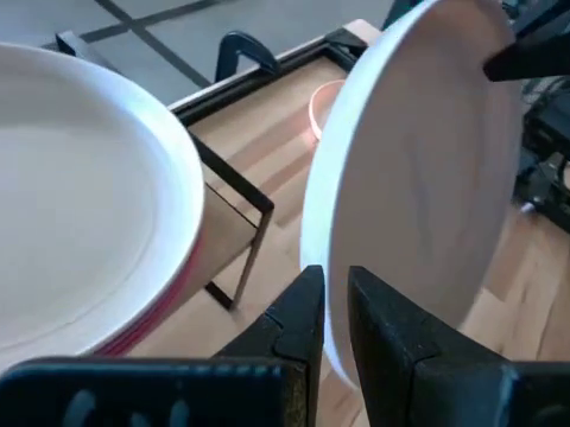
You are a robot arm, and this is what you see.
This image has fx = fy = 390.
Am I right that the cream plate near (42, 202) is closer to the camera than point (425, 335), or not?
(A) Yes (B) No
(B)
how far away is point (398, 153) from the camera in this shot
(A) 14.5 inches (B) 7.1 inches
(B)
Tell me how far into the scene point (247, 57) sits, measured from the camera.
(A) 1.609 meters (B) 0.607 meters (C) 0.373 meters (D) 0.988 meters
(B)
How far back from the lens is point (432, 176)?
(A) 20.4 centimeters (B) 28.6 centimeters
(A)
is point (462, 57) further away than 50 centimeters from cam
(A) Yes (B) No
(B)
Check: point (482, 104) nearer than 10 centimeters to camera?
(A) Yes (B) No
(B)
